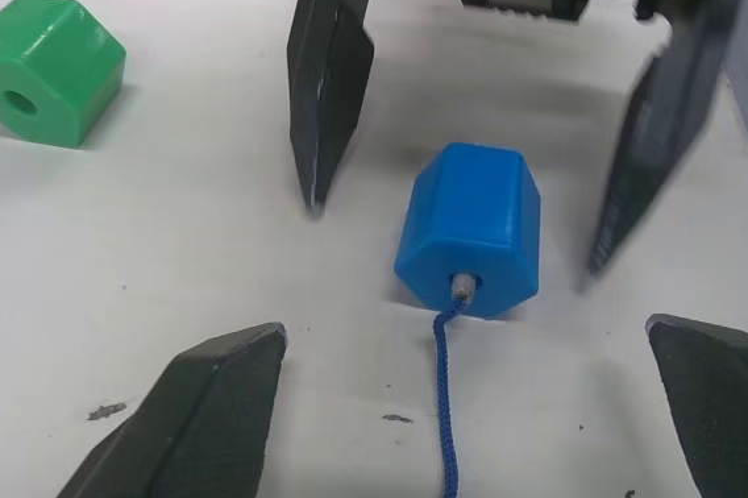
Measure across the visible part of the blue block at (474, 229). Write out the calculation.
True size ≈ 3.0 cm
Opposite edges: (406, 219), (538, 240)
Size in the image = √((538 − 406)² + (240 − 219)²) = 134 px
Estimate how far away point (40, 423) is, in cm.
10.6
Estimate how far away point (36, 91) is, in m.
0.133
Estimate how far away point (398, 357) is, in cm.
11.8
